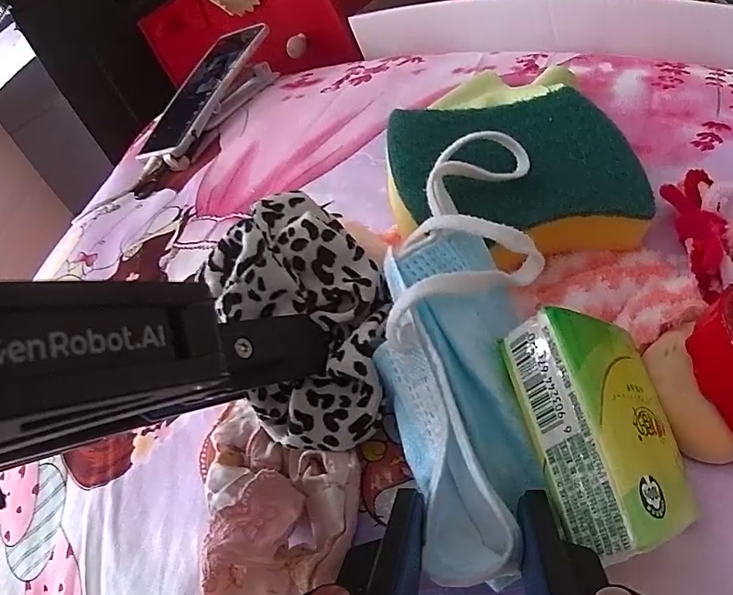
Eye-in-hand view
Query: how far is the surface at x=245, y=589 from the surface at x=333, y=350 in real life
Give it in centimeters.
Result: Straight line: 8 cm.
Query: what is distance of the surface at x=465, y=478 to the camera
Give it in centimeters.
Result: I'd estimate 10 cm.
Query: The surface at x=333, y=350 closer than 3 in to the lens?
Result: No.
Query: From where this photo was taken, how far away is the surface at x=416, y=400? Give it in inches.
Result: 5 in.
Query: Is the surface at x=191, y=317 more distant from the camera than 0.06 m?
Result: Yes.
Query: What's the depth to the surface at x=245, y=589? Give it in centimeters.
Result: Roughly 13 cm.
